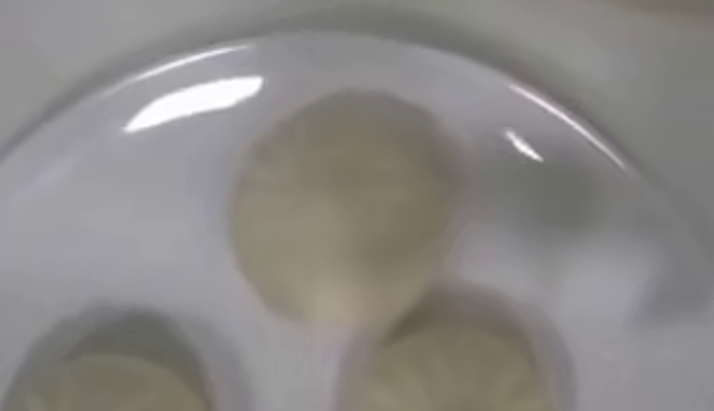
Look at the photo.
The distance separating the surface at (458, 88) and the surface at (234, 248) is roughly 10.4cm.
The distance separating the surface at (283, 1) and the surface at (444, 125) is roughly 8.9cm.
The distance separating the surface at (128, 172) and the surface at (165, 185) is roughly 1.4cm.
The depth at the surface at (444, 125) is 28.8cm.
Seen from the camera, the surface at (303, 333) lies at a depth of 29.0cm.
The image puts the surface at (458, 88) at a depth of 28.5cm.
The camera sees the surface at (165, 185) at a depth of 29.4cm.
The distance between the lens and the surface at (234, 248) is 29.4cm.
